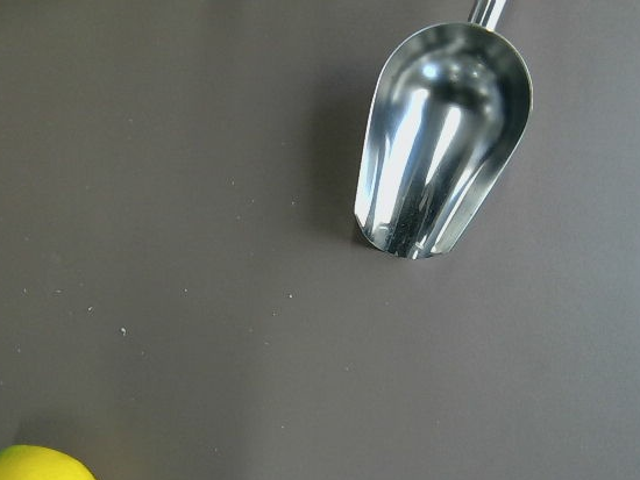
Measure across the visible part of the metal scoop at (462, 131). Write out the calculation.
Physical size ≈ 9.6 cm
Edge pixels: (370, 106), (516, 146)
Size in the image = √((516 - 370)² + (146 - 106)²) = 151 px
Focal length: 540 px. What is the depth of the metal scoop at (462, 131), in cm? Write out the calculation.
Distance from the camera = focal length × physical size / size in the image = 540 × 9.6 / 151 = 34.3 cm
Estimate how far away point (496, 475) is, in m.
0.357
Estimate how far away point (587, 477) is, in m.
0.358
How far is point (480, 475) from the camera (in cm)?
35.7
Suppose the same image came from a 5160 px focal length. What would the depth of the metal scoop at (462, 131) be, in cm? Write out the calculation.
Distance from the camera = focal length × physical size / size in the image = 5160 × 9.6 / 151 = 328.1 cm
